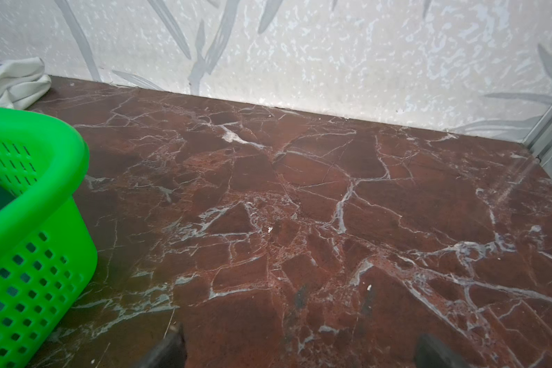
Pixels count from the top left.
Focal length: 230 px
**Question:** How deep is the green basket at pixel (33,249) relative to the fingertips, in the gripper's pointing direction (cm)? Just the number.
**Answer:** 5.3

